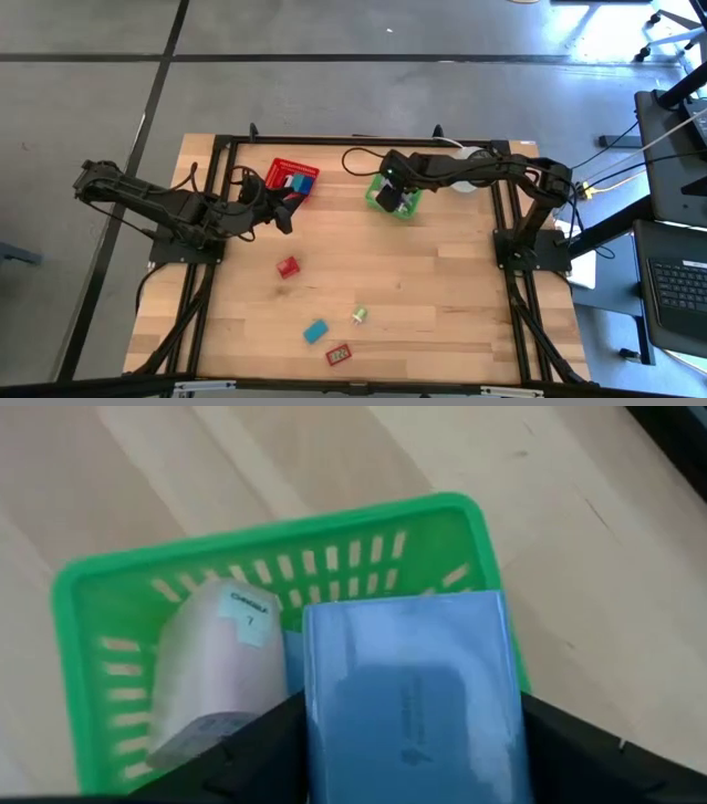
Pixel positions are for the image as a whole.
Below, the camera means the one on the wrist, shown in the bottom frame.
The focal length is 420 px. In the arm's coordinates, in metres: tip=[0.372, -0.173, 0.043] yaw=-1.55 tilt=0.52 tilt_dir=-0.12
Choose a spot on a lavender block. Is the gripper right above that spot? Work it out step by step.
Lavender block: at (415, 728)
Where the gripper would land: (415, 707)
Gap right in the picture ~ -0.004 m
Gap up in the picture ~ -0.004 m
Picture right, in the arm's axes = (cos(yaw), sin(yaw)) = (cos(-1.55), sin(-1.55)) = (0.021, -1.000)
Picture up, in the arm's axes = (-sin(yaw), cos(yaw)) = (1.000, 0.021)
Move = gap right * picture right + gap up * picture up = -0.004 * (0.021, -1.000) + (-0.004) * (1.000, 0.021) = (-0.004, 0.004) m
Target = tip + move = (0.372, -0.173) + (-0.004, 0.004) = (0.368, -0.169) m
Length of the move = sqrt((-0.004)**2 + 0.004**2) = 0.006 m
Lined up (within 0.02 m)? 0.006 < 0.02, so yes
